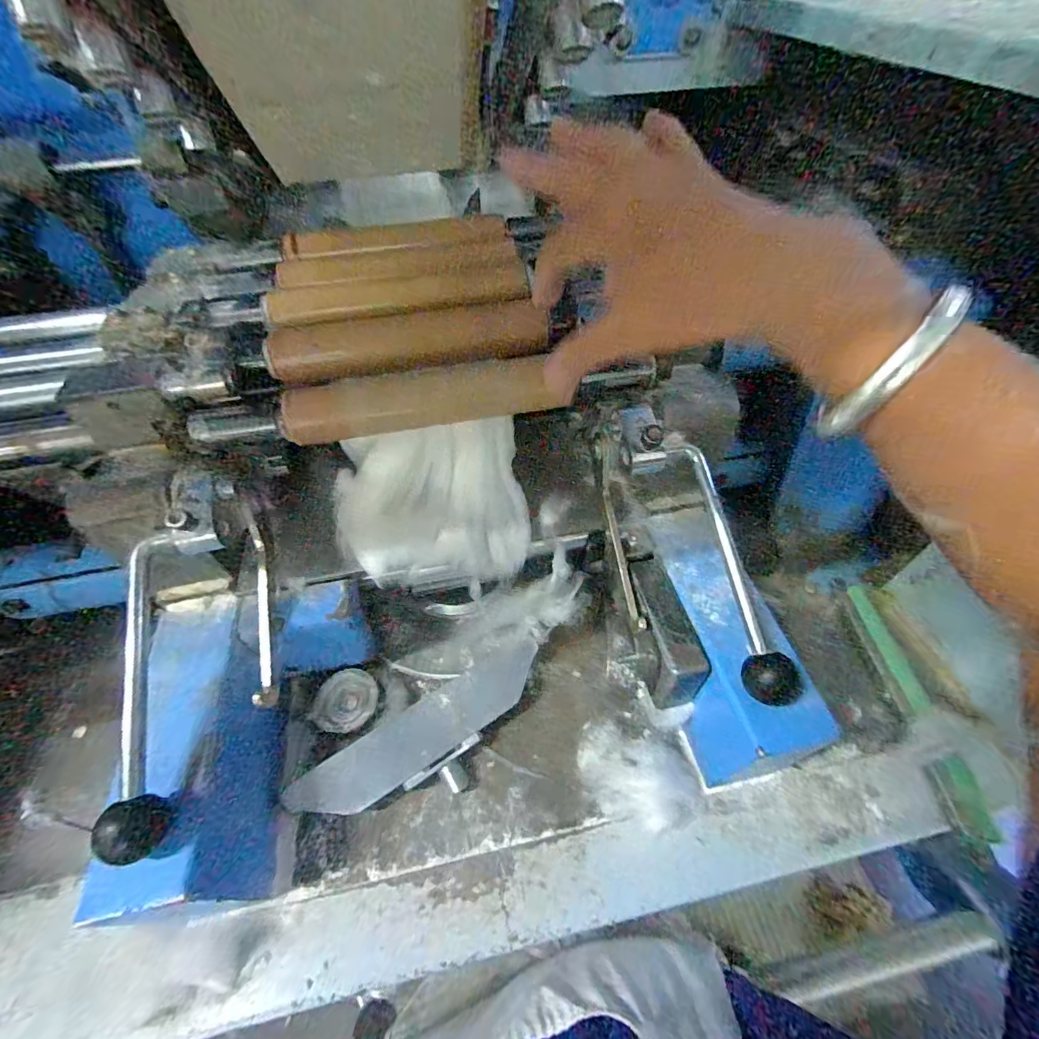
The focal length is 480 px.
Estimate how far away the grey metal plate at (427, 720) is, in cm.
33.3
